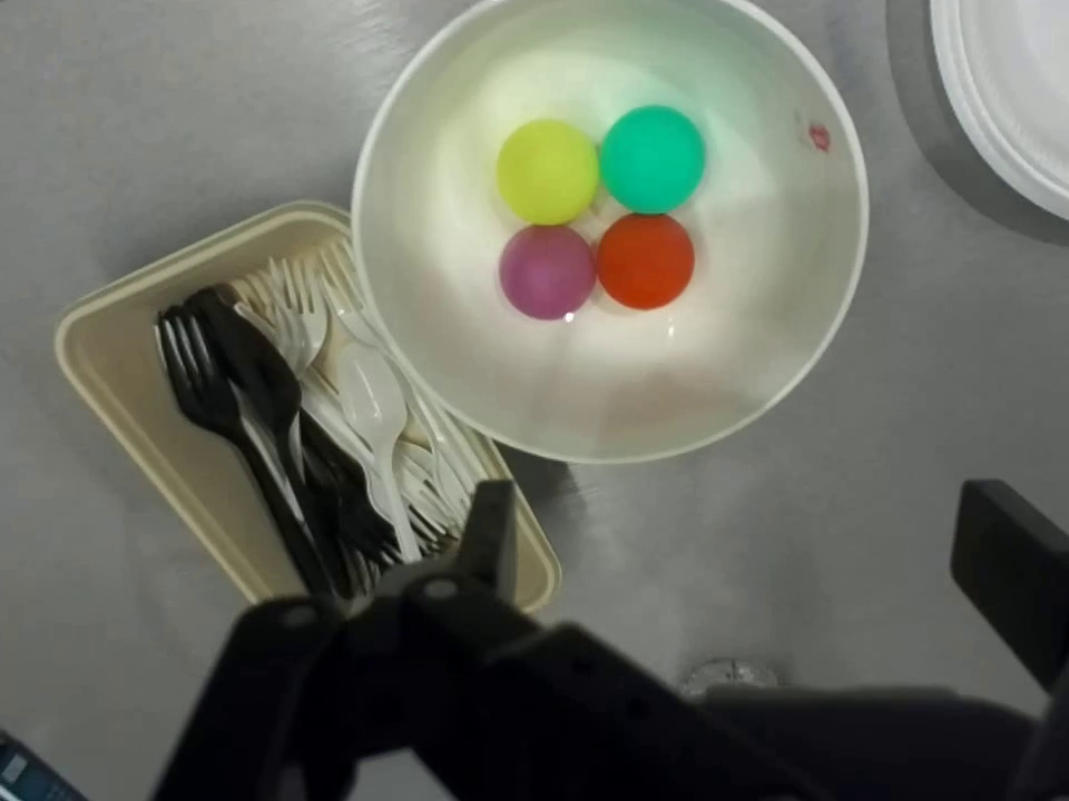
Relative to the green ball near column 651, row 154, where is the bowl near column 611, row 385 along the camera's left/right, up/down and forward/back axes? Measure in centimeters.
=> 1.3 to the left, then 8.5 down, then 4.2 forward
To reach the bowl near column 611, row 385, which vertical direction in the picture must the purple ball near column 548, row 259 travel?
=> down
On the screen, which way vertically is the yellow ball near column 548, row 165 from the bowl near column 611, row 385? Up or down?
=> up
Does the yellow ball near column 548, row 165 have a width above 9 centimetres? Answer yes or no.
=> no
